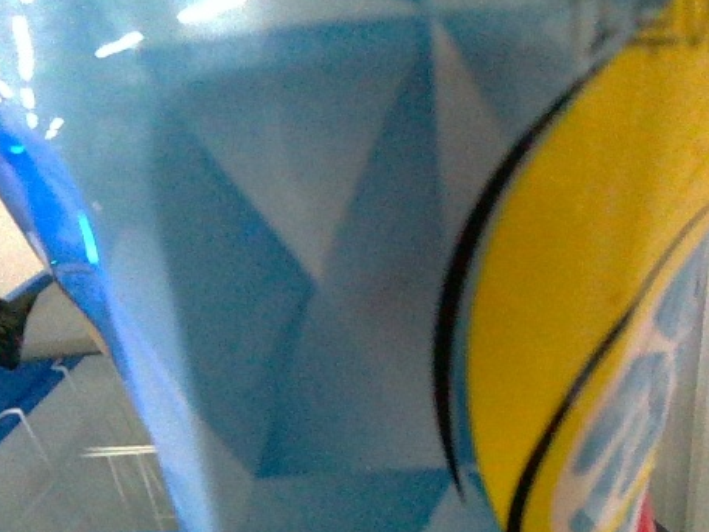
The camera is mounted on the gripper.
distance from camera to pixel (359,293)? Report lengths in centimetres.
7.1 cm

Between pixel (439,174) and pixel (632,45), what's the distance? Report lengths in centimetres.
2.5 cm

Could you estimate how far pixel (469,188) is from the camera? Report lengths in centimetres.
6.9 cm

Please tell me the depth of pixel (208,211) as seen from the camera. Report lengths in centimetres.
7.3 cm

